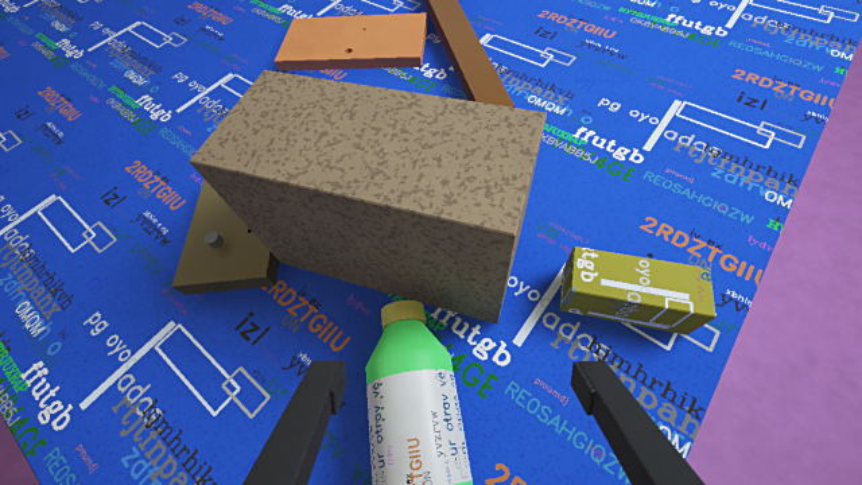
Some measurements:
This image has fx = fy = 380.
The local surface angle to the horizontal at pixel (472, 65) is 0°.
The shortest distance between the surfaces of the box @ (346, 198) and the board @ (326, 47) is 18.1 cm.
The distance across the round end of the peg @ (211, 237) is 1.1 cm.
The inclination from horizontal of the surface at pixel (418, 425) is 8°.
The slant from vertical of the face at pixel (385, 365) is 66°.
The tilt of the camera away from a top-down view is 31°.
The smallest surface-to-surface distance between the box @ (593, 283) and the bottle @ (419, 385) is 9.0 cm.
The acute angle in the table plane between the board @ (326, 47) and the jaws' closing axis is 4°.
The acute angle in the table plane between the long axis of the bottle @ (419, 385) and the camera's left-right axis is 81°.
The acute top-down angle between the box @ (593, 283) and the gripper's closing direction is 14°.
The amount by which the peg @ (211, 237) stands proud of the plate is 0.9 cm.
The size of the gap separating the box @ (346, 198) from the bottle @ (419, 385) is 1.1 cm.
